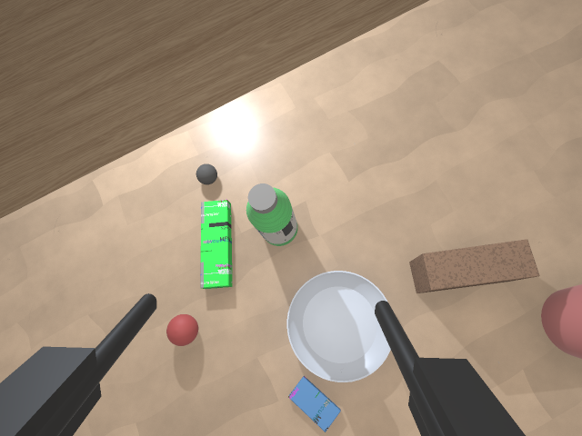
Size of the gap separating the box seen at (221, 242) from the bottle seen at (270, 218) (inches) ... 1.7
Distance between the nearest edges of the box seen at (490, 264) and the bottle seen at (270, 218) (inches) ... 6.2
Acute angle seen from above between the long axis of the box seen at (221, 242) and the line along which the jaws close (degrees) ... 84
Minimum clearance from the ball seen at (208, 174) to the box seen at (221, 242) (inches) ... 1.2
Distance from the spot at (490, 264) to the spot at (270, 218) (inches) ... 9.9
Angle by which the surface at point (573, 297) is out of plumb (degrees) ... 3
